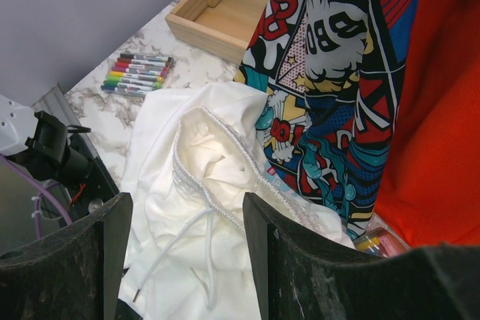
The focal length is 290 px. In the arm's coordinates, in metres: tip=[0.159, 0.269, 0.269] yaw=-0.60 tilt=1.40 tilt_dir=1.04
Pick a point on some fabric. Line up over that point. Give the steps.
Fabric: at (325, 53)
Spot straight below the gripper: (257, 262)
Error right in the picture ≈ 0.093 m
Error up in the picture ≈ 0.125 m
Picture right, in the arm's axes = (cos(yaw), sin(yaw)) = (cos(-0.60), sin(-0.60)) = (0.825, -0.565)
Picture up, in the arm's axes = (-sin(yaw), cos(yaw)) = (0.565, 0.825)
Move = error right × picture right + error up × picture up = 0.093 × (0.825, -0.565) + 0.125 × (0.565, 0.825) = (0.147, 0.051) m
New position = tip + move = (0.159, 0.269) + (0.147, 0.051) = (0.306, 0.320) m
Length of the move = √(0.147² + 0.051²) = 0.156 m
Lined up before moving (within 0.02 m)? 0.156 ≥ 0.02, so no
